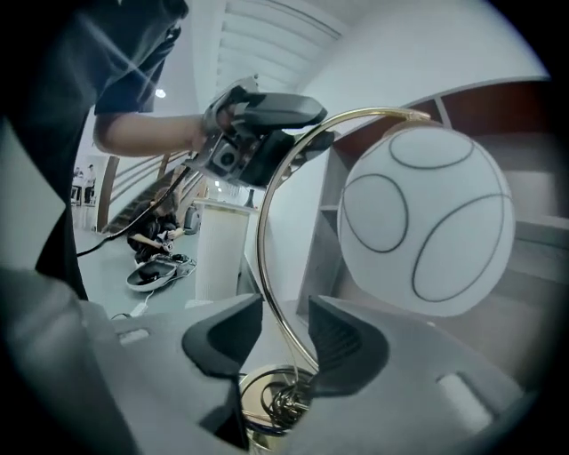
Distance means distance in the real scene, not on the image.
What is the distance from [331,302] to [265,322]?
331mm

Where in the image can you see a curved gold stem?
(261, 248)

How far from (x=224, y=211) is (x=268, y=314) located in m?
0.57

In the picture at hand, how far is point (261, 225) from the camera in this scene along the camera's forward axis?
0.377 ft

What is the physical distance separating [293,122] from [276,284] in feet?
3.25

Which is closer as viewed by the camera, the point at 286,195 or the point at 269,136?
the point at 269,136

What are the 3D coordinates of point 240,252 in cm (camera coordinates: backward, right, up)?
(-85.9, -29.9, -17.3)

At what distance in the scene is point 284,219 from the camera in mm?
991

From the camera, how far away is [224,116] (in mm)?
135

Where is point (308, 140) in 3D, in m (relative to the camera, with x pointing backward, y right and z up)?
(-0.124, 0.024, 0.089)

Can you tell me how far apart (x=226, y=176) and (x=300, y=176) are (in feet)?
2.57

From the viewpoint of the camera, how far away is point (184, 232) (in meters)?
2.77

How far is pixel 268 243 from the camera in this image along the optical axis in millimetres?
1221

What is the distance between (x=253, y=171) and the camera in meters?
0.17

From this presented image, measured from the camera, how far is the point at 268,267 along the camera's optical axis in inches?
44.18

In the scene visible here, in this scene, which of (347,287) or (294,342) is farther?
(347,287)

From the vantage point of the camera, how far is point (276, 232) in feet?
3.64

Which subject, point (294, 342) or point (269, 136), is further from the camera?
point (269, 136)
